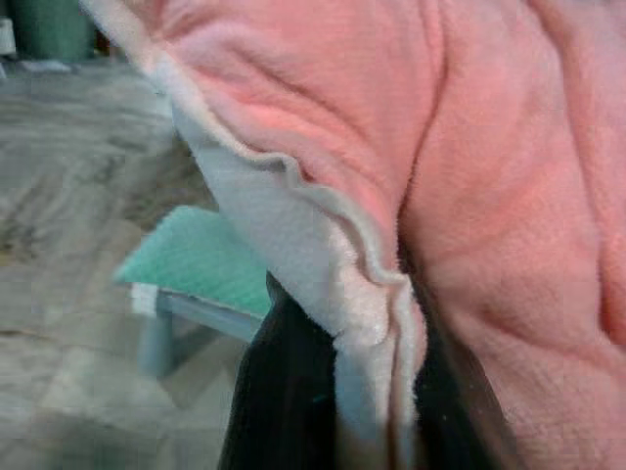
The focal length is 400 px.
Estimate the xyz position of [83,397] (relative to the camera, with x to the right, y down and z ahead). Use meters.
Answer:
(-0.522, 0.364, 0.895)

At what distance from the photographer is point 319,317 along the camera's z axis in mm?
61

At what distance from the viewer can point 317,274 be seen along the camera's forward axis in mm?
60

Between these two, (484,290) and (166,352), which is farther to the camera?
(166,352)

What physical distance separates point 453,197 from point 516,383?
0.037m

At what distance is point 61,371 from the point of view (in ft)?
3.029

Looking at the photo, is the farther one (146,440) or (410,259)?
(146,440)

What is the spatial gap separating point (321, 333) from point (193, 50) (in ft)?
0.170

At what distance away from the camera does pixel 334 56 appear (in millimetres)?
69

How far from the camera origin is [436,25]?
8.4cm

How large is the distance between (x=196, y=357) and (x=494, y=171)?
1066mm

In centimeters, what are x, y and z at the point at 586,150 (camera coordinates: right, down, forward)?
(6.0, -1.9, 8.8)

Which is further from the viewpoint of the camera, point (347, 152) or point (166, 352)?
point (166, 352)

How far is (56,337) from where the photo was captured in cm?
98.5

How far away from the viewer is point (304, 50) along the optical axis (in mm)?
67

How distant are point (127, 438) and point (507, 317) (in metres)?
0.990

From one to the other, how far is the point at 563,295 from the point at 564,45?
62 millimetres

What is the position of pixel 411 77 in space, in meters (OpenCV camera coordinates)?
(0.019, -0.031, 0.079)

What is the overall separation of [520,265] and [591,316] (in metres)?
0.016

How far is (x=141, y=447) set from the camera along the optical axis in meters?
0.849

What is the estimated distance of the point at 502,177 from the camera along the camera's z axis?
80 mm
